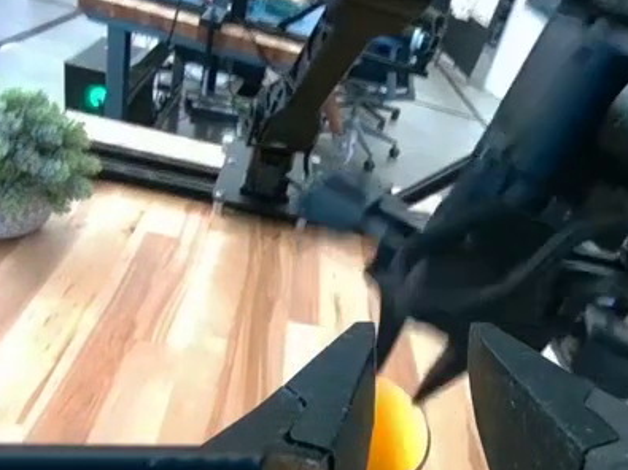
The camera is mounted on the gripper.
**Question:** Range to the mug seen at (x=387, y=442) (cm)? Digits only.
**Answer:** 32.4

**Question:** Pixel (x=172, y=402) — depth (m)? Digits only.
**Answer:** 0.414

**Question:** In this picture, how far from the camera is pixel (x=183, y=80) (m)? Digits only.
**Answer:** 2.916

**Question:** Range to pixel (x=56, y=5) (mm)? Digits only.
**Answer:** 4751

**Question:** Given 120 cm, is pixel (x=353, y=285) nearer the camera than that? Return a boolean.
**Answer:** true

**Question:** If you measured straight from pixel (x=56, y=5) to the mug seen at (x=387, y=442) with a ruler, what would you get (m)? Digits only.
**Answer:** 5.368

